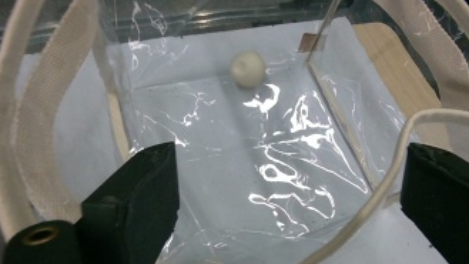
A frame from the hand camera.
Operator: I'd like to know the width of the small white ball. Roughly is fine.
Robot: Approximately 0.04 m.
